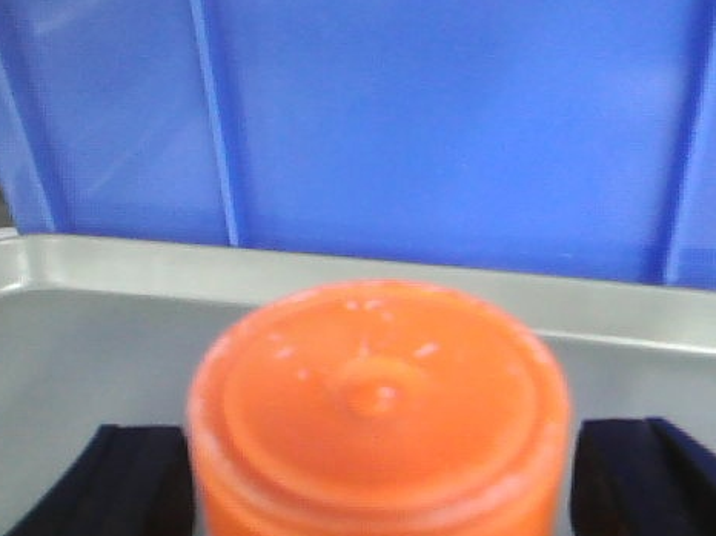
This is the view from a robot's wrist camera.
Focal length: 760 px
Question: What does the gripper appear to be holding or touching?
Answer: A rounded orange object, apparently between its dark fingers.

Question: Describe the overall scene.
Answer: A glossy orange round object with a small raised bump in the middle of its top fills the lower centre of the view, with dark shapes on both sides of it. Behind it is a grey, metallic-looking surface with a raised rim. A bright blue panel with vertical ridges fills the background.

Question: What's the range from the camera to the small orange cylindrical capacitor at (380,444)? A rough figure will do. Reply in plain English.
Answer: I'd say 87 mm.

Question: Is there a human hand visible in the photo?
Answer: No, there isn't.

